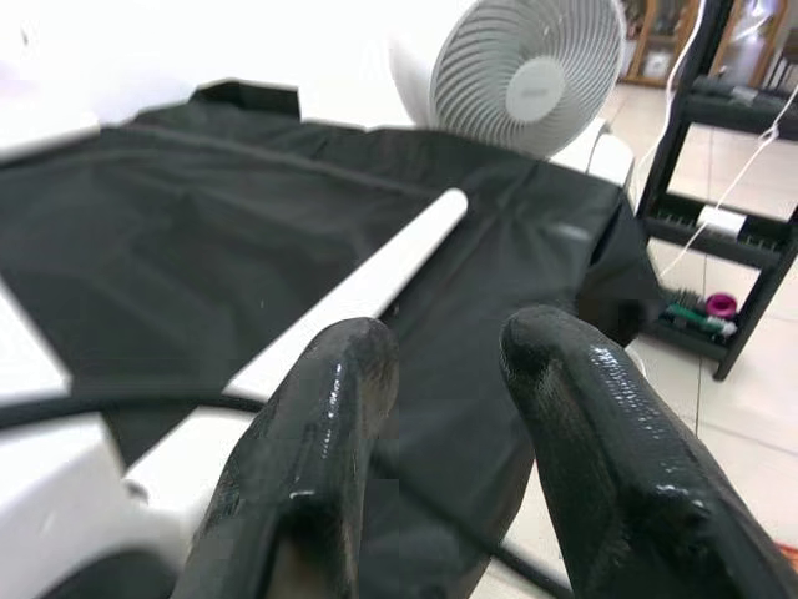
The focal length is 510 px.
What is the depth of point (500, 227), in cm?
44.9
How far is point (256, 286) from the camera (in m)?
0.357
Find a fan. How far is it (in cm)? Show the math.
Location: (511, 74)
Opposite edges: (394, 78), (616, 78)
Apparent span = 616 − 394 = 222 px
True span ≈ 27.8 cm
Depth = focal length × true span / apparent span = 510 × 27.8 / 222 = 63.9 cm
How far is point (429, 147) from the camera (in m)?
0.600
